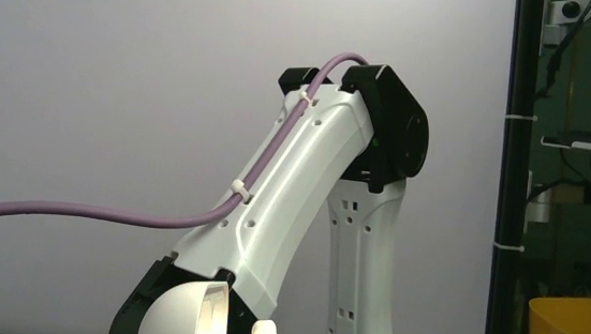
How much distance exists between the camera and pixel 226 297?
0.254 metres

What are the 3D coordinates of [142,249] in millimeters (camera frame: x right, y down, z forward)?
(-264, 143, 785)

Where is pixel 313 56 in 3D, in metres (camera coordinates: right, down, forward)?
(0.028, -0.179, 0.755)

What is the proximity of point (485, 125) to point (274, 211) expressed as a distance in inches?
22.32

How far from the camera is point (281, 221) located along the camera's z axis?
0.986ft

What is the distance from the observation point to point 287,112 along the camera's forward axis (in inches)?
14.04

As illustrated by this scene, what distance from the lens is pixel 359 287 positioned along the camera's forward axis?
1.402ft

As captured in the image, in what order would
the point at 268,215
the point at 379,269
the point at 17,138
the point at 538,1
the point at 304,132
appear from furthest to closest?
the point at 17,138 → the point at 538,1 → the point at 379,269 → the point at 304,132 → the point at 268,215

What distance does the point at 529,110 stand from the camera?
2.410ft

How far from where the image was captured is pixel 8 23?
2.496 feet

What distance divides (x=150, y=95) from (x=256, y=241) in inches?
21.84

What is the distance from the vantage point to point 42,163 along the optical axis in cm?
77.7

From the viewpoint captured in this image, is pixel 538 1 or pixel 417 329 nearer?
pixel 538 1

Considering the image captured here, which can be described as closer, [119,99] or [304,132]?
[304,132]

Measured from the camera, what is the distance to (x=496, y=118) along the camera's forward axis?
0.759 m

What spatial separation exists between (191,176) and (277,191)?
0.499 meters

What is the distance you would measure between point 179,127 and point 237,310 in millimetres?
551

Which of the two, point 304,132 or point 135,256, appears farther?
point 135,256

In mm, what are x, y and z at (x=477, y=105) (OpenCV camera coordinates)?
(286, -98, 758)

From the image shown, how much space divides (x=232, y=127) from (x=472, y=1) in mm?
427

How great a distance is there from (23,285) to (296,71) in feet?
2.259

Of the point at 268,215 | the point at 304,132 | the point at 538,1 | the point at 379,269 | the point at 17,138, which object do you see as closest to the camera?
the point at 268,215

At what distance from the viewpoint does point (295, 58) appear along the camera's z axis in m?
0.756
